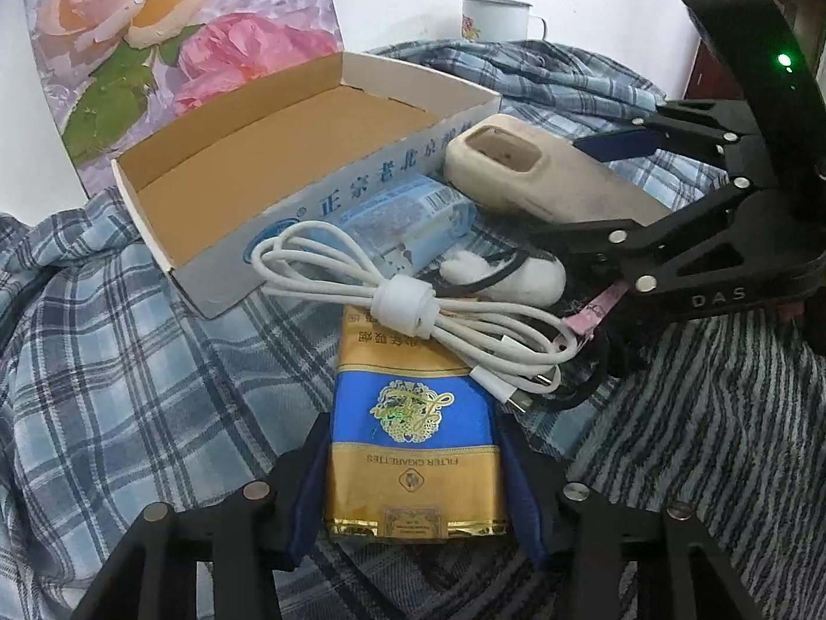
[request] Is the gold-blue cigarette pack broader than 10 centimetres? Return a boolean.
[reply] False
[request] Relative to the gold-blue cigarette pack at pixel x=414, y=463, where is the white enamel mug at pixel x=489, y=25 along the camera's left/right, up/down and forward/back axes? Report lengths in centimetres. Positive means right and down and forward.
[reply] (10.0, -44.7, 25.7)
